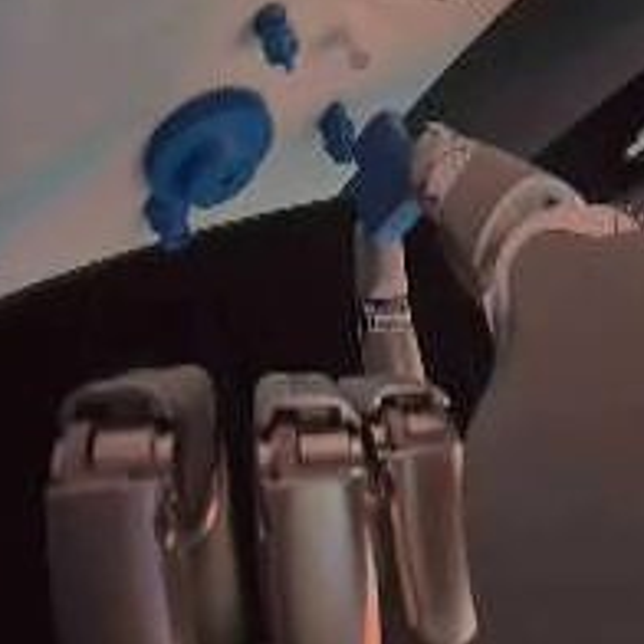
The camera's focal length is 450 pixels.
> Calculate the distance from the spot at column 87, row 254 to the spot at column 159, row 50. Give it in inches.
~4.6in
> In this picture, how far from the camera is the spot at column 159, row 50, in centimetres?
~14.9cm
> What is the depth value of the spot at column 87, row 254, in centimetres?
~23.2cm
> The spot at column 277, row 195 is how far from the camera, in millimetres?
~306mm
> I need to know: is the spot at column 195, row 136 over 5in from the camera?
Yes
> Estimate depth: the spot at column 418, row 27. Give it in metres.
~0.211m
